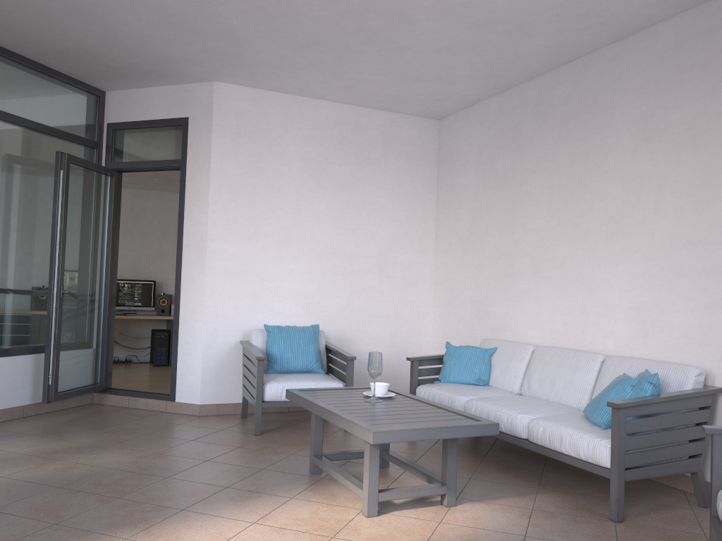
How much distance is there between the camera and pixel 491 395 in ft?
14.9

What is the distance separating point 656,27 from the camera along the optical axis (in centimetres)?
403

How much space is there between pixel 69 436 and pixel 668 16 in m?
4.91

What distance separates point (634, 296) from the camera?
4.08 metres

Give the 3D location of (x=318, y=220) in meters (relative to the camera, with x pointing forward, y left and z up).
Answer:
(5.83, 0.40, 0.47)

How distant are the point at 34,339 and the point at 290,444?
2.41 meters

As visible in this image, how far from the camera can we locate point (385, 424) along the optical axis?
3.03 meters

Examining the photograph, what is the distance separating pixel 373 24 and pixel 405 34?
269 millimetres

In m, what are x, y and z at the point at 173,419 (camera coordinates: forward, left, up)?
(5.17, 1.55, -1.23)

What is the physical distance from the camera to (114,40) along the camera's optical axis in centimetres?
462

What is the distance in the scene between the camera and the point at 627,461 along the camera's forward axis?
3153 millimetres

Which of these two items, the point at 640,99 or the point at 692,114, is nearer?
the point at 692,114

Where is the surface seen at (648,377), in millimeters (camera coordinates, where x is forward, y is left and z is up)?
(3336, -1533, -570)

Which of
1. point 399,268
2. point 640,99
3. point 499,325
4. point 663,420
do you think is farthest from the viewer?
point 399,268

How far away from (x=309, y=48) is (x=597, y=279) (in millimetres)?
2675

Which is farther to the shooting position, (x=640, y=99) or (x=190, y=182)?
(x=190, y=182)

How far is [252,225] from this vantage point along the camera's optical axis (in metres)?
5.56

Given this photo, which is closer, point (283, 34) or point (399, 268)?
point (283, 34)

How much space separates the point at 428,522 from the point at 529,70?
3.51 meters

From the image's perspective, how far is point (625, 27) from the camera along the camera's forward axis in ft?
13.4

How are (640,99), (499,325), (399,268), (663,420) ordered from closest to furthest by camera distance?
(663,420)
(640,99)
(499,325)
(399,268)

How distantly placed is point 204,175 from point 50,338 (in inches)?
71.9

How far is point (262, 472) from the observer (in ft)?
12.4
